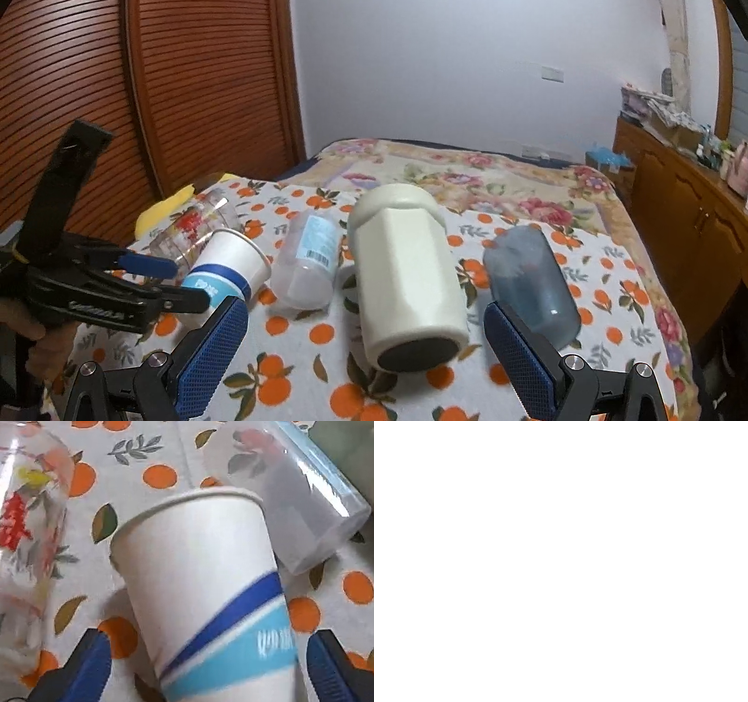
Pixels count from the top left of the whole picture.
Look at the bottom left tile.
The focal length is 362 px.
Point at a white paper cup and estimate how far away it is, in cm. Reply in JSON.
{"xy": [214, 610], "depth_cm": 11.6}
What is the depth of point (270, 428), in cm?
17.6
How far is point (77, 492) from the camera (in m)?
0.205
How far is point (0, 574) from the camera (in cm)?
11.8
